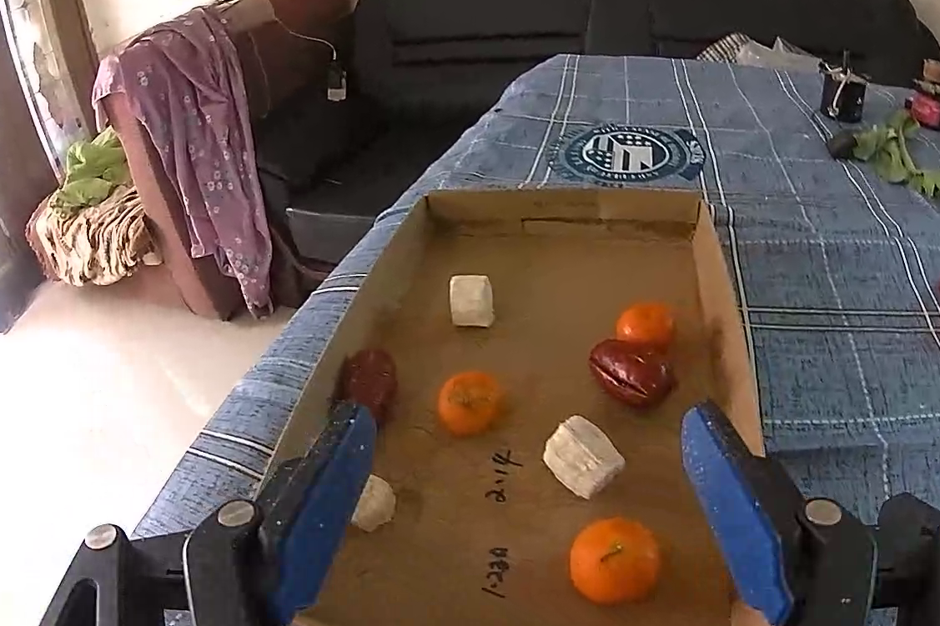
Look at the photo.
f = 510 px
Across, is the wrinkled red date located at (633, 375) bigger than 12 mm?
yes
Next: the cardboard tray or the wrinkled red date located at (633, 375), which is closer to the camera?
the cardboard tray
